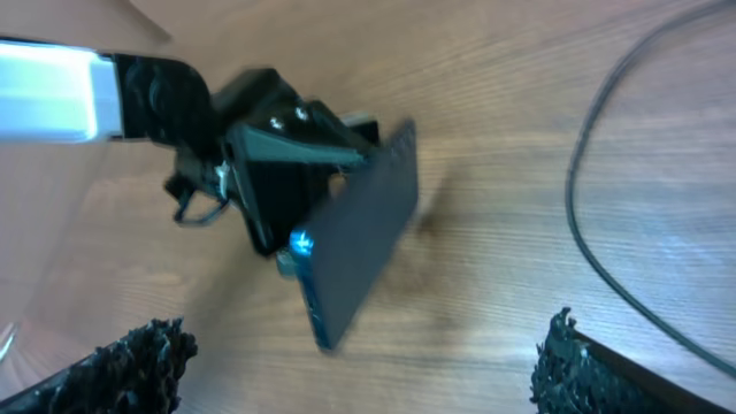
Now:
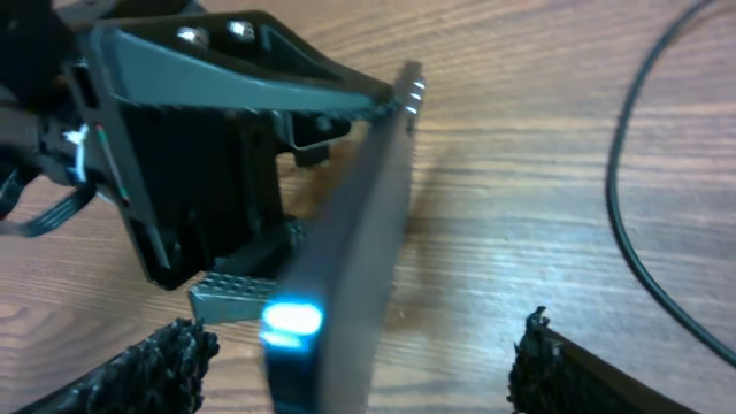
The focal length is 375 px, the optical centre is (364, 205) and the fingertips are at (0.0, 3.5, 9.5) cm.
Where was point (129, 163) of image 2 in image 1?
[248, 188]
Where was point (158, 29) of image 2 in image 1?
[261, 120]
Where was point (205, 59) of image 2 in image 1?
[283, 138]
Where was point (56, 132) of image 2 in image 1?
[210, 170]
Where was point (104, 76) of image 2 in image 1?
[238, 148]
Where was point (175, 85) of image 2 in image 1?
[270, 152]
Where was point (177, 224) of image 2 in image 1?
[270, 220]
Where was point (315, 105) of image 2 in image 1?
[334, 160]
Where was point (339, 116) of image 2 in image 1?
[344, 162]
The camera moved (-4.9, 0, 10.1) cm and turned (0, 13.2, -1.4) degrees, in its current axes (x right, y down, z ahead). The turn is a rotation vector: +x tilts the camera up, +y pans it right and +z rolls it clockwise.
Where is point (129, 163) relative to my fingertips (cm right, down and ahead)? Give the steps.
In image 1: (248, 188)
Lens distortion: small, but the point shifts too little to triangulate reliably
Estimated depth ≈ 12.6 cm
Right of the camera = (x − centre x) × depth ÷ focal length = (129 − 364) × 12.6 ÷ 375 = -7.9 cm
Down from the camera = (y − centre y) × depth ÷ focal length = (163 − 205) × 12.6 ÷ 375 = -1.4 cm
Offset = (right, down, depth) − fingertips = (-7.9, -1.4, 12.6) − (0.0, 3.5, 9.5) = (-7.9, -4.9, 3.1) cm
Would closing now pinch that exact spot? no
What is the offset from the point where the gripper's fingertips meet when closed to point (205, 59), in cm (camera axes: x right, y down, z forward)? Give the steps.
In image 1: (283, 138)
Lens distortion: small
Corrected for the turn = (283, 138) rotated by (0, -13.2, 1.4) degrees = (188, 129)
Disparity in y = 129 − 59 = 70 px
Pixels from centre = 129 − 205 = -76 px
Depth = (focal length × move down − pixels from centre × move ahead) ÷ disparity = (375 × 0 − (-76) × 10.1) ÷ 70 = (0 − (-767.6)) ÷ 70 = 767.6 ÷ 70 = 11.0 cm
Right of the camera = (x − centre x) × depth ÷ focal length = (205 − 364) × 11.0 ÷ 375 = -4.7 cm
Down from the camera = (y − centre y) × depth ÷ focal length = (59 − 205) × 11.0 ÷ 375 = -4.3 cm
Offset = (right, down, depth) − fingertips = (-4.7, -4.3, 11.0) − (0.0, 3.5, 9.5) = (-4.7, -7.8, 1.5) cm
Would closing now pinch that exact spot? no
